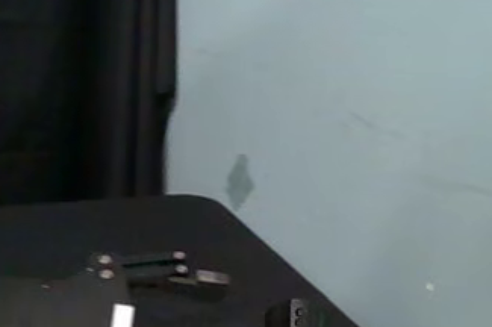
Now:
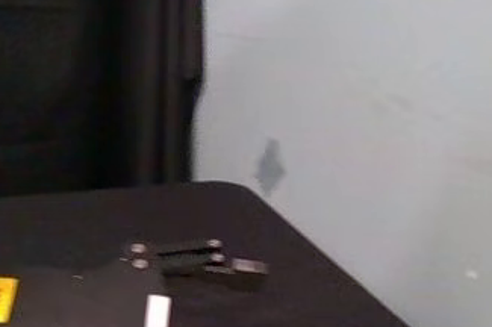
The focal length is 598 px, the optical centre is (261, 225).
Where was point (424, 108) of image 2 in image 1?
[385, 127]
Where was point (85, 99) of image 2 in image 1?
[57, 111]
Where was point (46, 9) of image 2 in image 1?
[19, 22]
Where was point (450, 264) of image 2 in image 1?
[409, 277]
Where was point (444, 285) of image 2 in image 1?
[403, 297]
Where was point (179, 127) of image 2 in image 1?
[150, 141]
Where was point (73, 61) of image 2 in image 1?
[45, 73]
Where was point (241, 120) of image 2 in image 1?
[211, 134]
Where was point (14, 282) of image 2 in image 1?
out of view
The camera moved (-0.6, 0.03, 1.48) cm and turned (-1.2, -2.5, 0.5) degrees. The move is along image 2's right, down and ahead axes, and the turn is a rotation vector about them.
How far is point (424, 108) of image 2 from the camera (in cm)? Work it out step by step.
In image 1: (385, 127)
Lens distortion: small
With the camera's turn undone = (385, 127) rotated by (1.2, 2.5, -0.5) degrees = (412, 112)
Parallax in x = 412 − 424 = -12 px
Pixels from centre = 412 − 261 = 151 px
Depth = (focal length × move right − pixels from centre × move ahead) / parallax = (598 × (-0.6) − 151 × 1.48) / (-12) = (-358.8 − 223.48) / (-12) = -582.28 / (-12) = 48.5 cm
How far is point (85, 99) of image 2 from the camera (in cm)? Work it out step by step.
In image 1: (57, 111)
Lens distortion: small
With the camera's turn undone = (57, 111) rotated by (1.2, 2.5, -0.5) degrees = (84, 101)
Parallax in y = 101 − 99 = 2 px, too small to triangulate
Depth ≈ 82.4 cm
